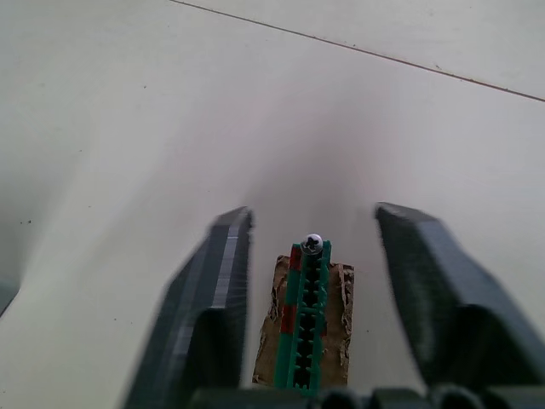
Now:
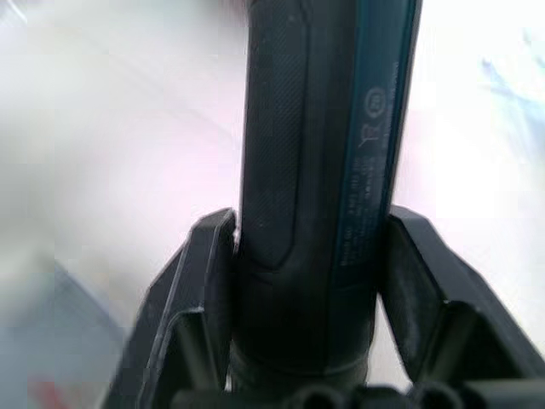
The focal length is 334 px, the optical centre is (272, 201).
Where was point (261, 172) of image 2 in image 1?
moved
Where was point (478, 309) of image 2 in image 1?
on the gripper
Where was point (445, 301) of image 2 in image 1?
on the gripper
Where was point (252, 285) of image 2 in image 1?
moved
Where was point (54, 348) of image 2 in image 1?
out of view
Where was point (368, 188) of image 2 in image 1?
moved
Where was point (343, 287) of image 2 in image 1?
moved
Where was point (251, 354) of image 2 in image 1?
moved
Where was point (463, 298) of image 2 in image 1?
on the gripper
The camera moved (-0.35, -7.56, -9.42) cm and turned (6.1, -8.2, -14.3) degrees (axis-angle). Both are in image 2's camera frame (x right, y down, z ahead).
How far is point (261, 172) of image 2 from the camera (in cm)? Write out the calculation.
In image 1: it moved, so can't triangulate
Depth by eye ≈ 7.1 cm
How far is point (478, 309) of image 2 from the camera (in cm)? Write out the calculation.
In image 1: it moves with the camera, so can't triangulate
Depth by eye ≈ 5.7 cm
